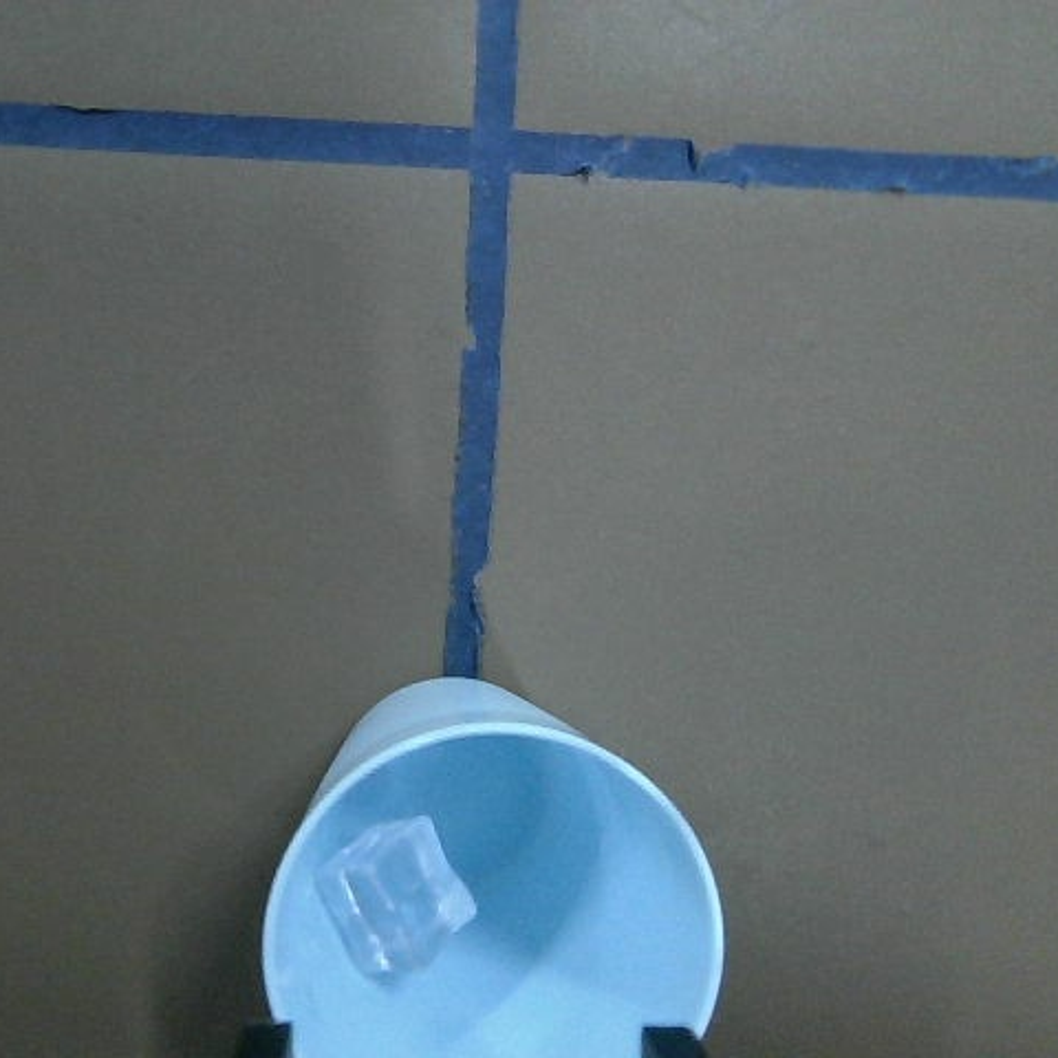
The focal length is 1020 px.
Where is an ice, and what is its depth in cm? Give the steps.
Position in the image: (393, 898)
Edge pixels: (362, 834), (431, 963)
Span in the image = √((431 - 362)² + (963 - 834)²) = 146 px
Real span ≈ 3.2 cm
Depth = focal length × real span / span in the image = 1020 × 3.2 / 146 = 22.4 cm
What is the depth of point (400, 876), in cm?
24.2
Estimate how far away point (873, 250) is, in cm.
24.5
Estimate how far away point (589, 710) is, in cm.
25.1
